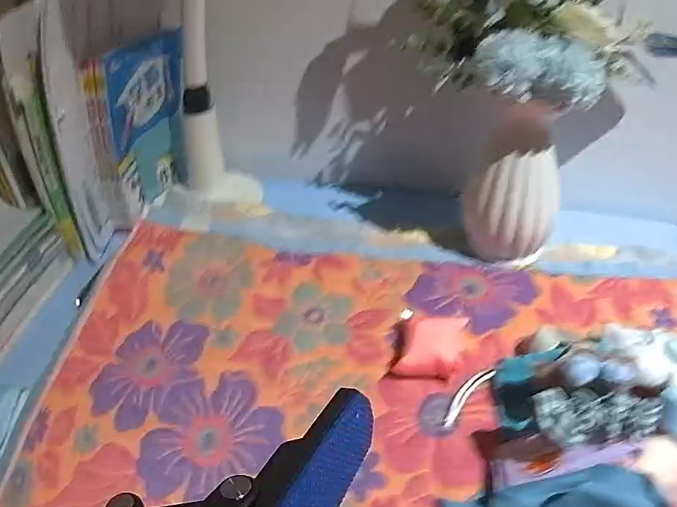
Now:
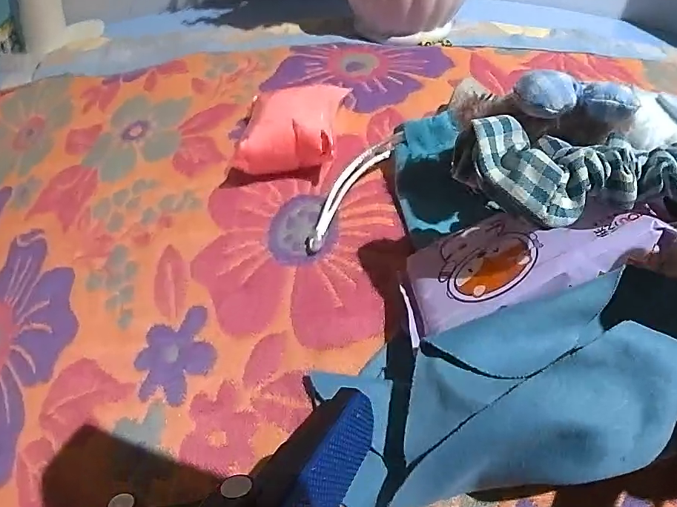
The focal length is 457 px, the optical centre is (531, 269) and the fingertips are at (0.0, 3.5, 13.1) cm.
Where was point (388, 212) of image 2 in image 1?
[490, 411]
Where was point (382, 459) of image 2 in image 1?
out of view
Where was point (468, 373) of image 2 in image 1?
[519, 506]
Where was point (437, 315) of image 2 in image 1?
[509, 480]
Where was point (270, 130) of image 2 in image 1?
[419, 354]
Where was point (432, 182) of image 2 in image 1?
[518, 396]
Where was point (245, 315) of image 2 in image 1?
[404, 461]
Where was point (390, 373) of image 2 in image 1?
[480, 502]
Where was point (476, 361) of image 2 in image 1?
[524, 501]
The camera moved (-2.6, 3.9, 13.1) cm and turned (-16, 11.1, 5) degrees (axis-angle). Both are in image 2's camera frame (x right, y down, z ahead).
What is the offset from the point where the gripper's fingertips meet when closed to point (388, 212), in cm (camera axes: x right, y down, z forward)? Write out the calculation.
In image 1: (490, 411)
Lens distortion: too large to triangulate
Estimated depth ≈ 17.5 cm
Right of the camera ≈ -5.7 cm
Down from the camera ≈ -2.3 cm
From the fingertips = (right, down, depth) − fingertips = (-5.7, -2.3, 17.5) − (0.0, 3.5, 13.1) = (-5.7, -5.8, 4.4) cm
Between the fingers? no
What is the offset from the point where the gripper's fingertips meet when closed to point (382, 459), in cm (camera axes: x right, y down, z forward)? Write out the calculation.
In image 1: out of view, so can't triangulate
Estimated depth ≈ 11.3 cm
Right of the camera ≈ -4.1 cm
Down from the camera ≈ 5.2 cm
From the fingertips = (right, down, depth) − fingertips = (-4.1, 5.2, 11.3) − (0.0, 3.5, 13.1) = (-4.1, 1.7, -1.8) cm
Between the fingers? maybe
